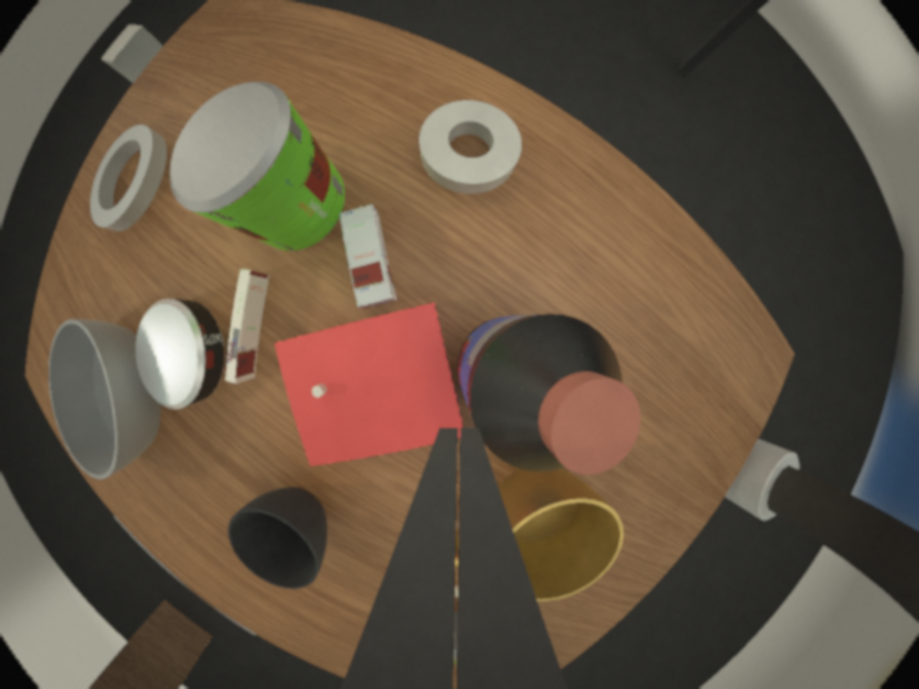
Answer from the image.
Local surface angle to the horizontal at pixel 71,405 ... 85°
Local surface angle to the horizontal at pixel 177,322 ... 1°
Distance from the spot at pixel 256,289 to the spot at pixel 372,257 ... 4 inches
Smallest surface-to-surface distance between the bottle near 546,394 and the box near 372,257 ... 2 inches
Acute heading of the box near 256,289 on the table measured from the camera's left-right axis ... 79°
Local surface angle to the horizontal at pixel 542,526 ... 0°
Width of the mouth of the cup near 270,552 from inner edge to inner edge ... 3 inches
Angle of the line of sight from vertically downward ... 5°
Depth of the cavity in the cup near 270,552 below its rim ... 2 inches
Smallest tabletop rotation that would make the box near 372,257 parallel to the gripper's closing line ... 76°
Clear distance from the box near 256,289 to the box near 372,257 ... 3 inches
